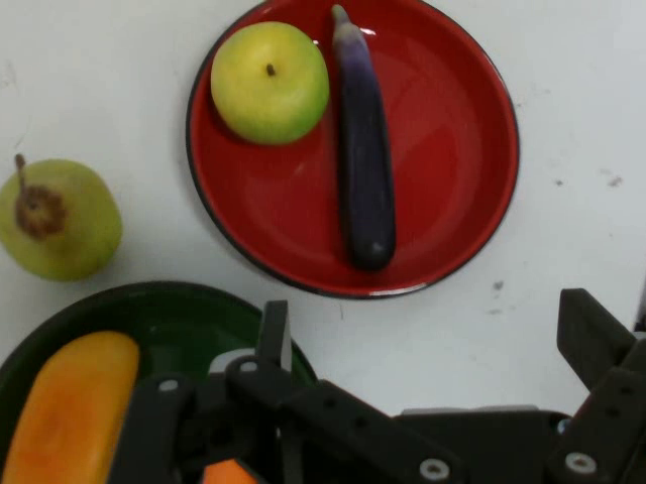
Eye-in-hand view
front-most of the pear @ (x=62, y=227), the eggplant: pear
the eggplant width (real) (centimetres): 3.5
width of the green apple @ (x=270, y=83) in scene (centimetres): 8.1
